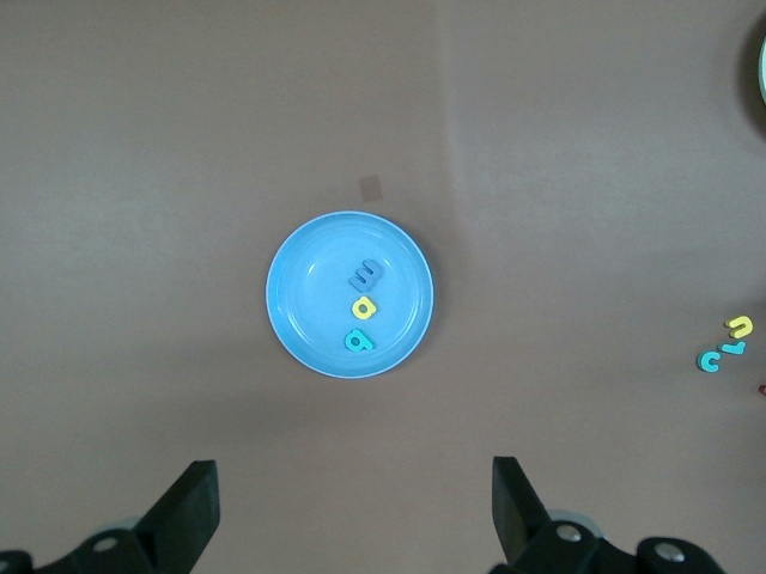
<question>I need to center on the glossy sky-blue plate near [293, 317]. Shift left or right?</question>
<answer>It's left for the glossy sky-blue plate near [293, 317].</answer>
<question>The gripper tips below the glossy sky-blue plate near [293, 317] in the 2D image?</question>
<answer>Yes.</answer>
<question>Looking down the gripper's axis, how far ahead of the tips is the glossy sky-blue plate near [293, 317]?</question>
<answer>It's 40.5 cm.</answer>
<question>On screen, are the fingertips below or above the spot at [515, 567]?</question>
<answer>The fingertips appear above the spot at [515, 567] in the photo.</answer>
